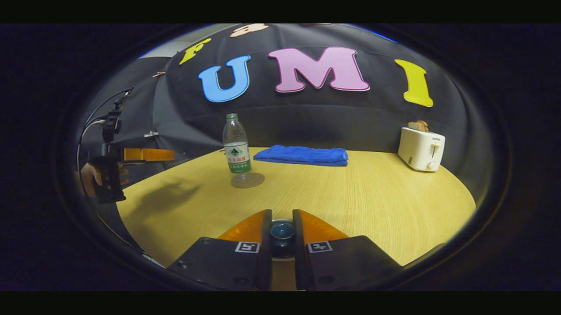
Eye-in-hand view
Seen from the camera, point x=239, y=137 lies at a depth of 35 centimetres.
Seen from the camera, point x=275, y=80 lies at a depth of 54 centimetres.
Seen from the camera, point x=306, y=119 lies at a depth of 60 centimetres.
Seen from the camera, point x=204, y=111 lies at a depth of 69 centimetres.
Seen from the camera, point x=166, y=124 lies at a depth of 68 centimetres.
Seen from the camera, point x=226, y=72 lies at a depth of 56 centimetres.
